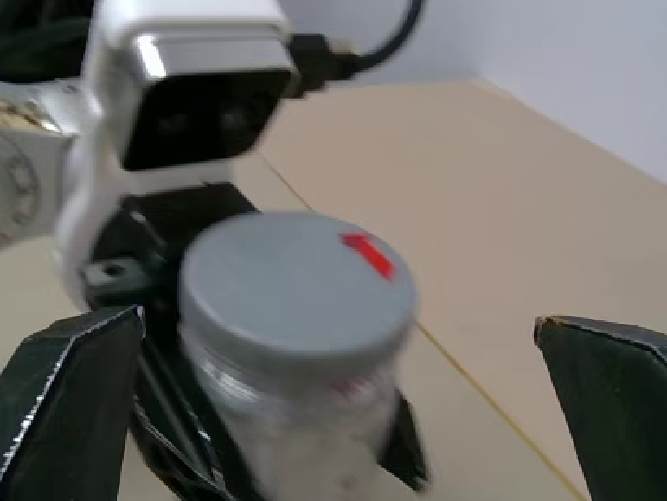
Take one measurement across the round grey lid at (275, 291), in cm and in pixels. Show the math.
Real size ≈ 4.8 cm
Edges: (181, 279), (414, 309)
Apparent size = √((414 - 181)² + (309 - 279)²) = 235 px
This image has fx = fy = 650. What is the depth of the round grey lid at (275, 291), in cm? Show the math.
Distance = focal length × real size / apparent size = 650 × 4.8 / 235 = 13.3 cm
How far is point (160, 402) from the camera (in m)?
0.138
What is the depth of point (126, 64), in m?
0.146
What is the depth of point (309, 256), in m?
0.143
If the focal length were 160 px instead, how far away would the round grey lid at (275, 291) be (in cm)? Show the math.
Distance = focal length × real size / apparent size = 160 × 4.8 / 235 = 3.3 cm
